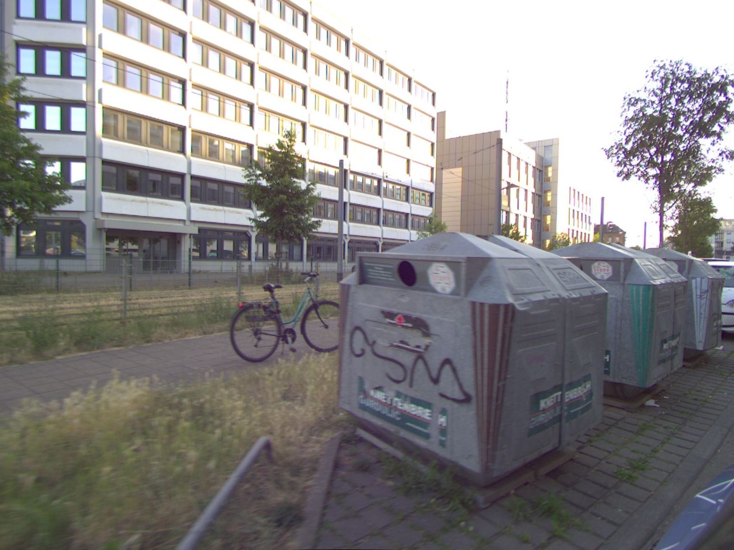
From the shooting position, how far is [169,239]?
3128 centimetres

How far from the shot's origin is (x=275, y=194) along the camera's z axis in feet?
84.9

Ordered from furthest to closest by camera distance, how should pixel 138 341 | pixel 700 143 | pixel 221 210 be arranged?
pixel 221 210
pixel 700 143
pixel 138 341

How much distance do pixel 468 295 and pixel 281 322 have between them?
138 inches

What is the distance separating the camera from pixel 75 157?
1038 inches

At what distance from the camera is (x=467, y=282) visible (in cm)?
274

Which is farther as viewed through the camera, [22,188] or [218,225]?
[218,225]

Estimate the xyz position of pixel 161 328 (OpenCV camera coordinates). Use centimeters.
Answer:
(-362, 90, 786)

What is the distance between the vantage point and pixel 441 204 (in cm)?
7746

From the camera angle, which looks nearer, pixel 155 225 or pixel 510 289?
pixel 510 289

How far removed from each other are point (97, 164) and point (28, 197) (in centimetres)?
1270

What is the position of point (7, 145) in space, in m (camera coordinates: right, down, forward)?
(-12.29, -4.27, 14.95)

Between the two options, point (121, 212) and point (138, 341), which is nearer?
point (138, 341)

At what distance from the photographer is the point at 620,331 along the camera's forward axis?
184 inches

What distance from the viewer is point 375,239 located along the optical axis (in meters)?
50.3

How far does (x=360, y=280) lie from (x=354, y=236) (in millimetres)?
43604

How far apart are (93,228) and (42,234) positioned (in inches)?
117

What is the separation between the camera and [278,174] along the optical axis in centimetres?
2584

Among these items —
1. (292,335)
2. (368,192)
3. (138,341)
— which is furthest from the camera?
(368,192)

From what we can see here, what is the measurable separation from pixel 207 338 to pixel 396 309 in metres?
4.83

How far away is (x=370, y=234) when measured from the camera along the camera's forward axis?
160 feet

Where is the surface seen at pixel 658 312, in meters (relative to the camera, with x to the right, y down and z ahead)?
(2.76, 0.34, 4.46)

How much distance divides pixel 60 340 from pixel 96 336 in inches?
18.5
